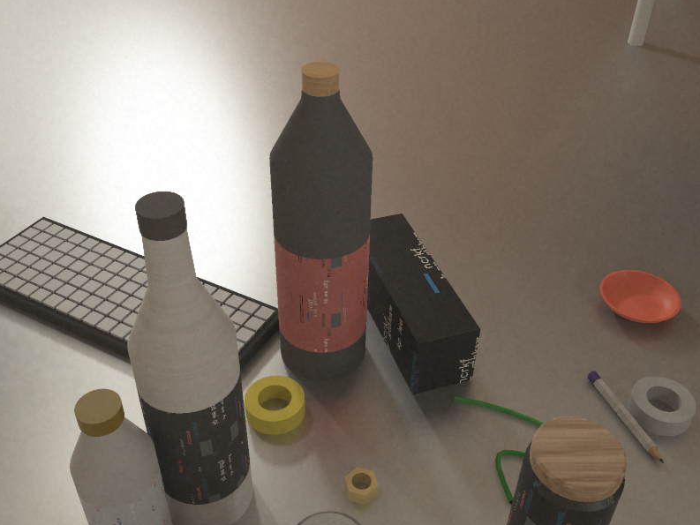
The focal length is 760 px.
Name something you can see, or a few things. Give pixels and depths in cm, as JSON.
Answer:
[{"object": "nut", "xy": [361, 477], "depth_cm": 66.6}, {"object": "bottle", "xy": [116, 467], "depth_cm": 51.1}]

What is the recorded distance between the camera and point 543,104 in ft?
4.058

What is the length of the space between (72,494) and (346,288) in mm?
296

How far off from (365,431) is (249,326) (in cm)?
17.1

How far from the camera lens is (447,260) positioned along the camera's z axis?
91.6cm

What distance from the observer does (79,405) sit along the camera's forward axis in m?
0.502

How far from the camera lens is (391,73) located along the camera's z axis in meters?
1.319

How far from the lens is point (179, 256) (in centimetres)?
48.2

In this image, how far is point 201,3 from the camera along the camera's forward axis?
1.563m

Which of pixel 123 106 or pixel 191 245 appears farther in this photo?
pixel 123 106

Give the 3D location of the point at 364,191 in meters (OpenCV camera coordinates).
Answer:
(0.012, -0.060, 0.645)

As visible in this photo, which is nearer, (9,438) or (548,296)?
(9,438)

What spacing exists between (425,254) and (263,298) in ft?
0.622

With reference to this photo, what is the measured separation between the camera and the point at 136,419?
0.720 m

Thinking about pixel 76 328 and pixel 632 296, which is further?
pixel 632 296

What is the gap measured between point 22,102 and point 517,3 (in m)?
0.989

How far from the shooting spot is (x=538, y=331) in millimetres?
823

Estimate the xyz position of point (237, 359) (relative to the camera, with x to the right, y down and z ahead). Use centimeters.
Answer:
(-8.2, 7.0, 55.1)
